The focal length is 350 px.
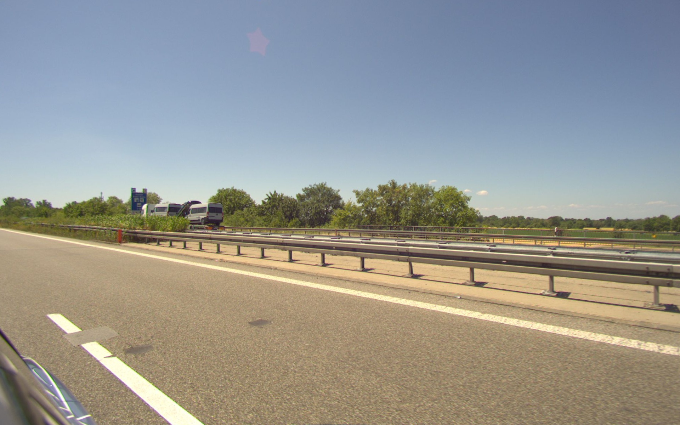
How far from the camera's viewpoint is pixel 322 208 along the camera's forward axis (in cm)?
4634

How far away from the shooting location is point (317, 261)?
1023 centimetres

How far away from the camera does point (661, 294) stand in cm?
552

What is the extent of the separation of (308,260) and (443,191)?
2713 cm

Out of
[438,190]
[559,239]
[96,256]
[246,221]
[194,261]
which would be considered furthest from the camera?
[246,221]

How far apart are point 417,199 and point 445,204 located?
303 cm

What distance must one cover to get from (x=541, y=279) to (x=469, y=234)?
23725 millimetres

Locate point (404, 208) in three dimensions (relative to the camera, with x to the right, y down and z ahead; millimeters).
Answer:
(7021, -256, 35440)

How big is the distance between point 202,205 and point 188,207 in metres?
5.58

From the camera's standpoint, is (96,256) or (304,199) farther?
(304,199)

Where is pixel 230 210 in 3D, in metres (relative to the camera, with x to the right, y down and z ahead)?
(-11.56, -0.03, 39.12)

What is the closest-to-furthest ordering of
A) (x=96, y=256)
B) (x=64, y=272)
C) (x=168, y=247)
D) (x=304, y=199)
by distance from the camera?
1. (x=64, y=272)
2. (x=96, y=256)
3. (x=168, y=247)
4. (x=304, y=199)

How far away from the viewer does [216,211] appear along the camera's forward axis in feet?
125

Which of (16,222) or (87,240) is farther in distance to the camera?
(16,222)

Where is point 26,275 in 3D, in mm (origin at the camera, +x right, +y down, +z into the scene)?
(-7901, 1590, 9057)

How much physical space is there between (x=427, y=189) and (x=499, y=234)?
30.0 ft

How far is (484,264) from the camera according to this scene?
20.6 ft

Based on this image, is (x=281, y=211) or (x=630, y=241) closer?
(x=630, y=241)

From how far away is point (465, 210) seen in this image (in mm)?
32460

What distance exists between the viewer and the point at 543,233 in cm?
2363

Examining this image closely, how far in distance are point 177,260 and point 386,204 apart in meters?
25.7

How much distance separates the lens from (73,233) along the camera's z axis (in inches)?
1143

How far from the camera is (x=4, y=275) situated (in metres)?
9.07
